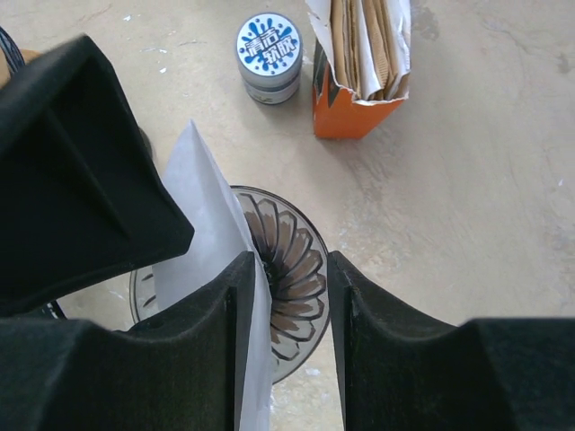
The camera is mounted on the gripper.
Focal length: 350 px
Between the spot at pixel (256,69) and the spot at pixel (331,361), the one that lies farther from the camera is the spot at pixel (331,361).
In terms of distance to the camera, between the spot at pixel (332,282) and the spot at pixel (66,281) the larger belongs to the spot at pixel (332,282).
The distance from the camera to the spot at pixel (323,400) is 15 in.
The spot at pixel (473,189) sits 16 in from the camera.
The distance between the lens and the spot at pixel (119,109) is 4 in.
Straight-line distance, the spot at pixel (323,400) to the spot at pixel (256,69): 14 in.
